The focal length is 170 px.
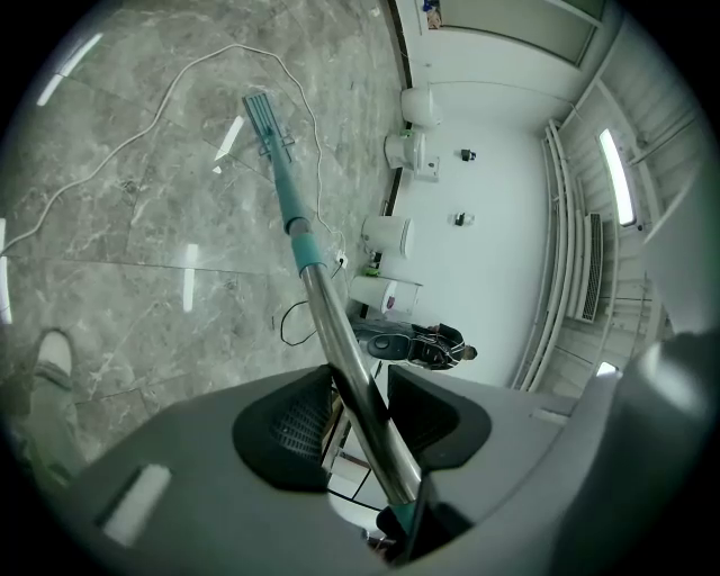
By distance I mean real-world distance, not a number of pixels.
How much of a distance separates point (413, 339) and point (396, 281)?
2.206ft

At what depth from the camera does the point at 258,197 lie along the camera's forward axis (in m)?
0.574

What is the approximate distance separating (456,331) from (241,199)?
2103 mm

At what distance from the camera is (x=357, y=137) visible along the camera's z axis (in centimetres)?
108.1

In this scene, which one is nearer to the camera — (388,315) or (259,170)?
(259,170)

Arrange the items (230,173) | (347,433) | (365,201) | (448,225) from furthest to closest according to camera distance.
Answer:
(347,433)
(448,225)
(365,201)
(230,173)

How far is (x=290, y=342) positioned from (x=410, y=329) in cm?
120.3

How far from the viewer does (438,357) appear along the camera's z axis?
1532 millimetres

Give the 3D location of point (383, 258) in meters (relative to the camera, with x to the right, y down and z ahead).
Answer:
(0.349, -0.410, 2.443)

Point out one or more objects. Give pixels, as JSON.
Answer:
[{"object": "pole", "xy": [339, 339]}]

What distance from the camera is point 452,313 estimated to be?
213.8 cm

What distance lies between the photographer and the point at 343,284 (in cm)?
162.9

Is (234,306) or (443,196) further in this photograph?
(443,196)

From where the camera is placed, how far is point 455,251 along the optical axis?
6.986 feet

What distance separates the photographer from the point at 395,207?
94.51 inches

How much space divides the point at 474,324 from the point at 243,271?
2563 millimetres

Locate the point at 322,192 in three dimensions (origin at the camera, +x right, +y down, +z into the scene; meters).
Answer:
(-0.224, -0.568, 0.945)

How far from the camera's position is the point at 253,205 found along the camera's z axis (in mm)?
568
